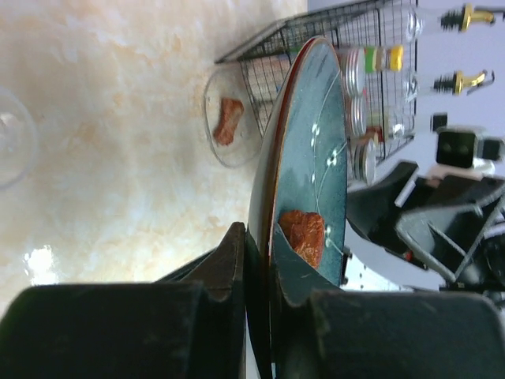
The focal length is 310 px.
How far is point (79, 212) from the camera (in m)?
0.282
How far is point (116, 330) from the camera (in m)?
0.031
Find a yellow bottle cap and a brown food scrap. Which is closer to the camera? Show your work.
Yellow bottle cap: at (397, 50), depth ~ 40.6 cm
Brown food scrap: at (232, 108), depth ~ 45.6 cm
Comparison: 40.6 < 45.6
Closer: yellow bottle cap
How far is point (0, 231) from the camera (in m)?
0.231
